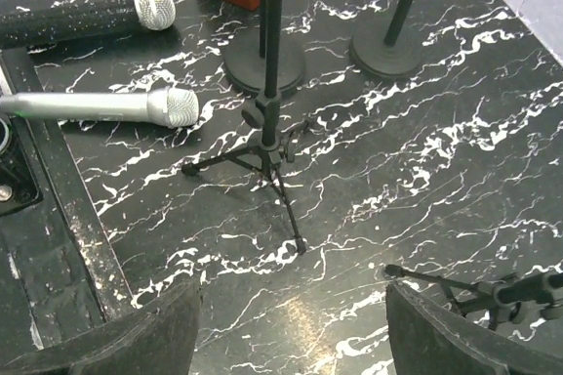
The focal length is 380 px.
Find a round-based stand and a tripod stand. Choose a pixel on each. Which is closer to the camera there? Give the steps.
Round-based stand: at (389, 62), depth ≈ 54.1 cm
Tripod stand: at (270, 145), depth ≈ 38.4 cm
Compare the depths: 38.4 < 54.1
Closer to the camera: tripod stand
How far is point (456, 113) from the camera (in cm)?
54.1
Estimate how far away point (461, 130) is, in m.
0.532
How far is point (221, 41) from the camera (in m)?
0.545
